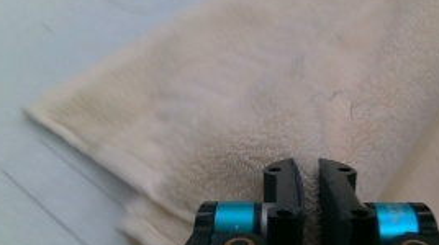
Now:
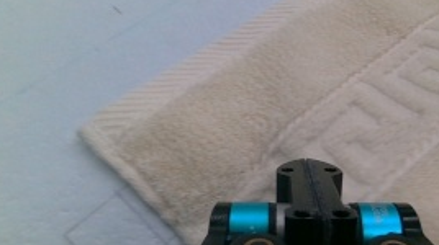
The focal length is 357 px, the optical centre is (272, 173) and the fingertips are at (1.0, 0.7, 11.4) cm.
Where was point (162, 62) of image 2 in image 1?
[83, 61]
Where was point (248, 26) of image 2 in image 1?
[147, 33]
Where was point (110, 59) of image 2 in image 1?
[42, 61]
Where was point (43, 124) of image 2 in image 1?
out of view
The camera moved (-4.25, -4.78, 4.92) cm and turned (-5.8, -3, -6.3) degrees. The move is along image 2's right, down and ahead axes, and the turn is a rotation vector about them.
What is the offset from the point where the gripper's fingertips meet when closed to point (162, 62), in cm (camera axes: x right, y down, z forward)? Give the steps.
In image 1: (83, 61)
Lens distortion: small
With the camera's turn undone = (83, 61) rotated by (5.8, 3, 6.3) degrees = (115, 4)
Disparity in y = 4 - 62 = -58 px
Pixels from centre = 4 - 173 = -169 px
Depth = (focal length * move down - pixels from centre * move ahead) / disparity = (357 * (-4.78) - (-169) * 4.92) / (-58) = (-1706.46 - (-831.48)) / (-58) = -874.98 / (-58) = 15.1 cm
Right of the camera = (x - centre x) * depth / focal length = (162 - 272) * 15.1 / 357 = -4.7 cm
Down from the camera = (y - centre y) * depth / focal length = (62 - 173) * 15.1 / 357 = -4.7 cm
From the fingertips = (right, down, depth) - fingertips = (-4.7, -4.7, 15.1) - (1.0, 0.7, 11.4) = (-5.7, -5.4, 3.7) cm
Between the fingers? no
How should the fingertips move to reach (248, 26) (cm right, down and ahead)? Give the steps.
In image 1: (147, 33)
Lens distortion: small
With the camera's turn undone = (147, 33) rotated by (5.8, 3, 6.3) degrees = (181, -20)
Disparity in x = 181 - 248 = -67 px
Pixels from centre = 181 - 272 = -91 px
Depth = (focal length * move right - pixels from centre * move ahead) / disparity = (357 * (-4.25) - (-91) * 4.92) / (-67) = (-1517.25 - (-447.72)) / (-67) = -1069.53 / (-67) = 16.0 cm
Right of the camera = (x - centre x) * depth / focal length = (248 - 272) * 16.0 / 357 = -1.1 cm
Down from the camera = (y - centre y) * depth / focal length = (26 - 173) * 16.0 / 357 = -6.6 cm
From the fingertips = (right, down, depth) - fingertips = (-1.1, -6.6, 16.0) - (1.0, 0.7, 11.4) = (-2.1, -7.3, 4.6) cm
Between the fingers? no
